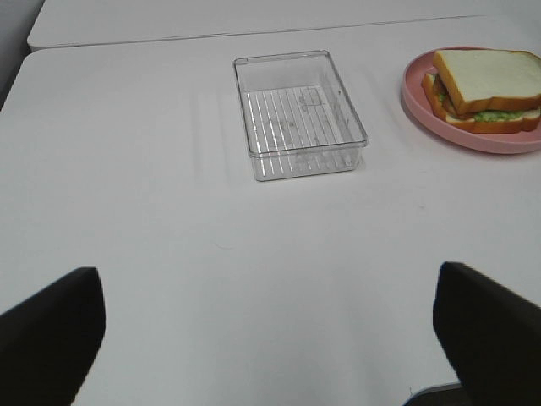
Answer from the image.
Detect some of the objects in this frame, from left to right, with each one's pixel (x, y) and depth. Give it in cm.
- pink plate: [414, 97], 56.9 cm
- sandwich: [472, 90], 50.4 cm

